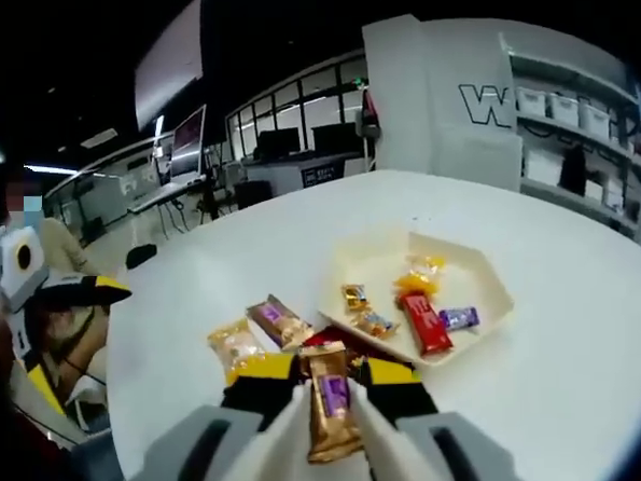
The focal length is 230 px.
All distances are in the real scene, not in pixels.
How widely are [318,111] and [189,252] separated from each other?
389.8 cm

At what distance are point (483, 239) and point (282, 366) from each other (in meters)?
0.415

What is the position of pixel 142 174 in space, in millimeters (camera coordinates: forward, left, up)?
(4395, 4691, 1822)

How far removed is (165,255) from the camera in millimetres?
445

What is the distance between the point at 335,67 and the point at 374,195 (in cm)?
356.4

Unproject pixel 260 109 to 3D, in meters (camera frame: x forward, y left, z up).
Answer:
(4.429, 1.396, 3.022)

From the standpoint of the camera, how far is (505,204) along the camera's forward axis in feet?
1.723

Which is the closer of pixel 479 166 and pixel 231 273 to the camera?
pixel 231 273

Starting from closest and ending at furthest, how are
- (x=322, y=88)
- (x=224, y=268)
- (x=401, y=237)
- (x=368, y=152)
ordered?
(x=401, y=237) → (x=224, y=268) → (x=368, y=152) → (x=322, y=88)

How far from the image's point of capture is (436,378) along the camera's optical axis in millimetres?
144

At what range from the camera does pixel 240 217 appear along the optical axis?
61.3cm

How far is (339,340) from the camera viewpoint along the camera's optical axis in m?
0.186

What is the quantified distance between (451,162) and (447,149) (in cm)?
15.3

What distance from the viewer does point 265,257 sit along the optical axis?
1.232 feet

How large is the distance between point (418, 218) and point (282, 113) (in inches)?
180.09

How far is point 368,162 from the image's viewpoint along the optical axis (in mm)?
2574

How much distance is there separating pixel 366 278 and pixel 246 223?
0.386 m

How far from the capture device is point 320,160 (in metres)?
2.221

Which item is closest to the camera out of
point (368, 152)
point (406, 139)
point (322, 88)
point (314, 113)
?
point (406, 139)

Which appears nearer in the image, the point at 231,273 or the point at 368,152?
the point at 231,273

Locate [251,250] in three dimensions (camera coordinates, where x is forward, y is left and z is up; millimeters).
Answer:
(405, 128, -18)

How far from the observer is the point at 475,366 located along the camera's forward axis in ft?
0.464

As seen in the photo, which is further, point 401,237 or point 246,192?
point 246,192
